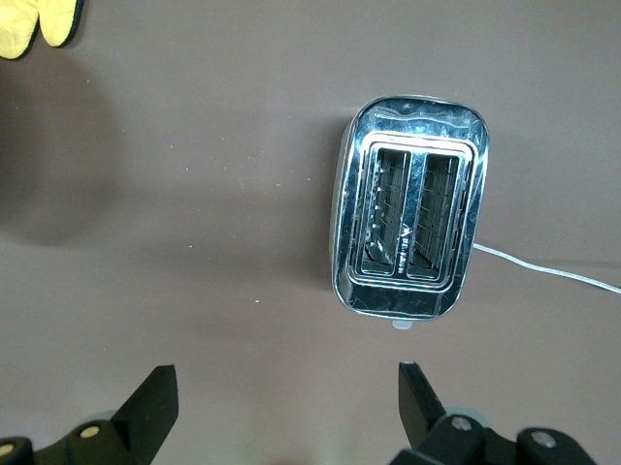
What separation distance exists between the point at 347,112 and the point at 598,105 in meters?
0.368

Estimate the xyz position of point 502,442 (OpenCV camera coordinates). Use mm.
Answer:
(53, 58, 104)

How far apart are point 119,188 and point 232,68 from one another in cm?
25.8

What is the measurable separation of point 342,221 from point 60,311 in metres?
0.532

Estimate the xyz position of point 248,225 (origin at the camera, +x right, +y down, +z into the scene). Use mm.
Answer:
(-101, -14, 597)

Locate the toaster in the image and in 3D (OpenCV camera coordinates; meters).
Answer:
(412, 232), at (0.110, -0.001, 0.413)

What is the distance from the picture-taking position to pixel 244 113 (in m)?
0.564

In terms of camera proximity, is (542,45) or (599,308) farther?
(599,308)

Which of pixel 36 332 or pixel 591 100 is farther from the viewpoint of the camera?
pixel 36 332

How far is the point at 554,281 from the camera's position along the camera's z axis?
0.602m

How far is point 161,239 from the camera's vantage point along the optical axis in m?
0.606

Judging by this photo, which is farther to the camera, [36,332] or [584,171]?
[36,332]

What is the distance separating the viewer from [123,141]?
22.71 inches

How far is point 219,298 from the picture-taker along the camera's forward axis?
0.623 meters

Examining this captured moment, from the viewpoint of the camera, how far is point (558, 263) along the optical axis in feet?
1.954

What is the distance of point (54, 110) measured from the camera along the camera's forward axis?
57.1 centimetres

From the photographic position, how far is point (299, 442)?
26.47 inches

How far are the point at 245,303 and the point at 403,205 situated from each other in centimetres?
33.5
